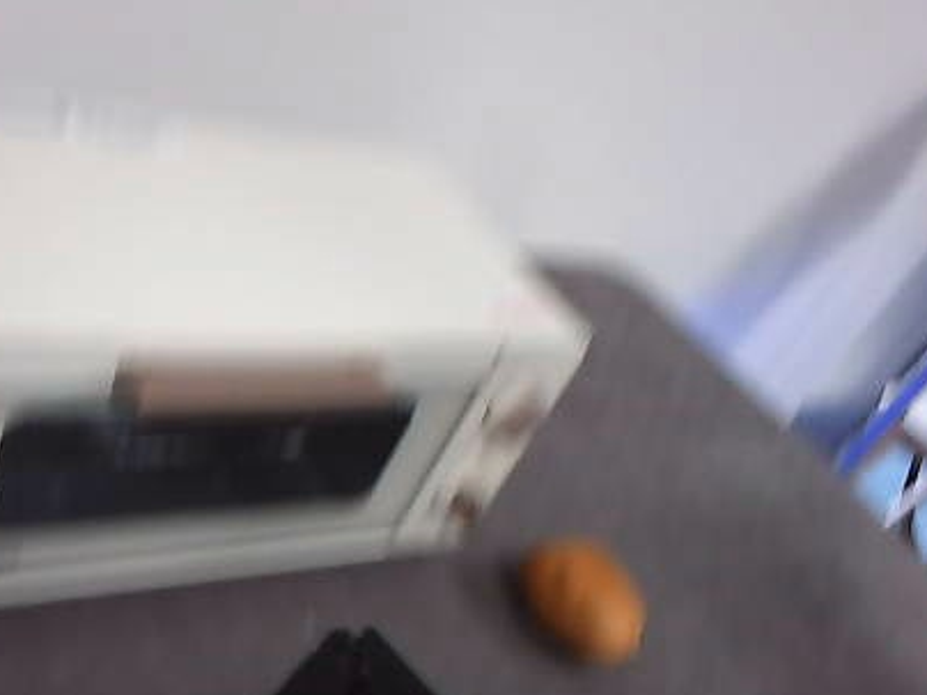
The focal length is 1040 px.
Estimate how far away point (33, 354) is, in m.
0.417
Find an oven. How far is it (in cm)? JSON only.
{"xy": [173, 375], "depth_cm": 45.2}
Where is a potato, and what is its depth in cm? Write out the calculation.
Location: (583, 602)
Edges: (532, 549), (636, 653)
Size in pixels = sqrt((636 - 532)^2 + (653 - 549)^2) = 147 px
Real size: about 9.3 cm
Depth = focal length * real size / size in pixels = 1040 * 9.3 / 147 = 65.8 cm
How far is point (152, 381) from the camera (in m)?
0.446
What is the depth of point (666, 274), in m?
1.291
